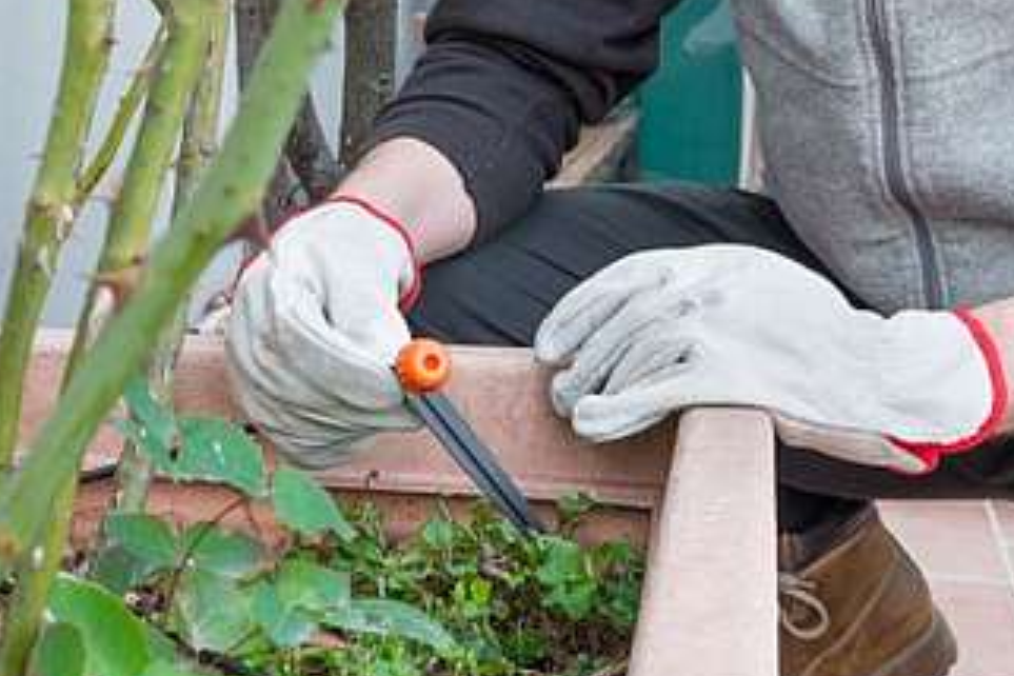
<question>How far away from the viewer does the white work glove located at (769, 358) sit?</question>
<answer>approx. 787 millimetres</answer>
